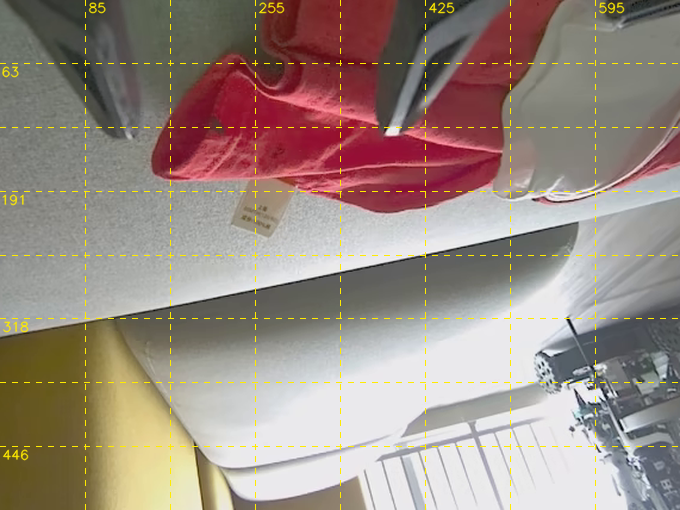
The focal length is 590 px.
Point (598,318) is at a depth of 2.81 meters.
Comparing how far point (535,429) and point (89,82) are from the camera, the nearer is point (89,82).
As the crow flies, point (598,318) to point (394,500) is 1.90 meters.
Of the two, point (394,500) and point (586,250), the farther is point (394,500).
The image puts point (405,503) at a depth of 3.96 meters.
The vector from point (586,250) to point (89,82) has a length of 2.01 meters.
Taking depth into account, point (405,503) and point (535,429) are 1.00 meters apart.
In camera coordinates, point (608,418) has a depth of 3.04 meters.
